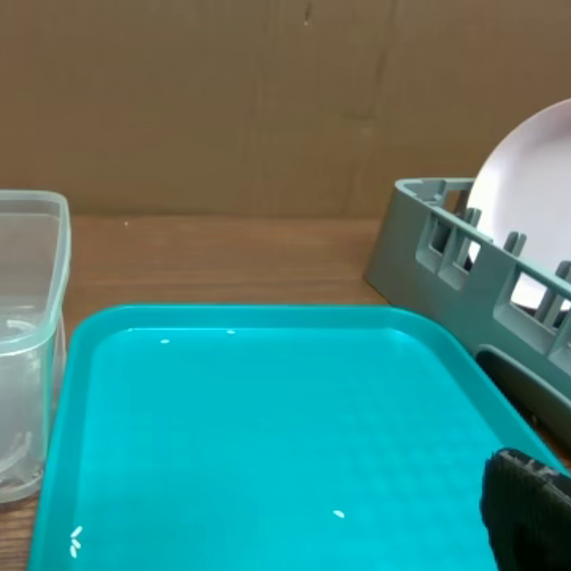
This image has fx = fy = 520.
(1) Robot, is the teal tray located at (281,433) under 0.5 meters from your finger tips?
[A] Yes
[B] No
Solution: A
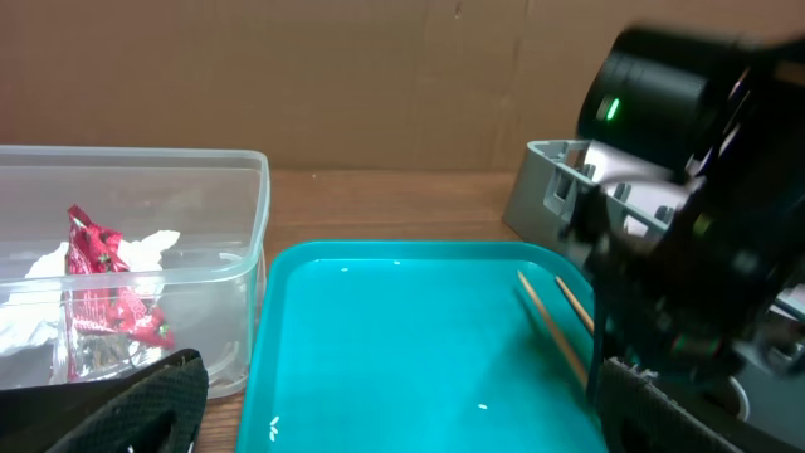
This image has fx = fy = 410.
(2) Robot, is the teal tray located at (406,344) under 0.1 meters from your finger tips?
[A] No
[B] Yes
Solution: A
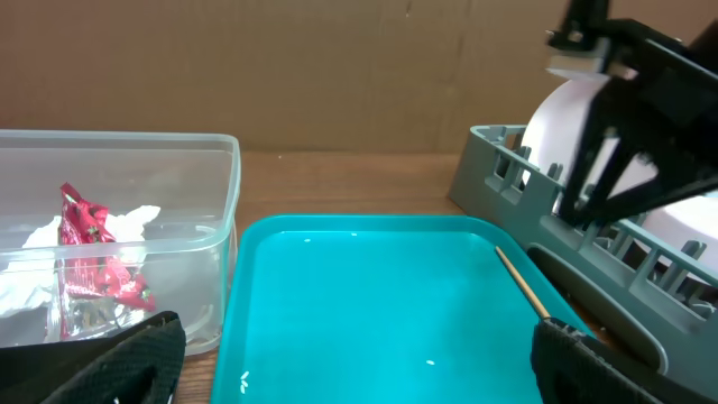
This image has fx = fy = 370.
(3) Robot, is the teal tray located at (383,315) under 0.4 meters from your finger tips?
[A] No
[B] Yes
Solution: B
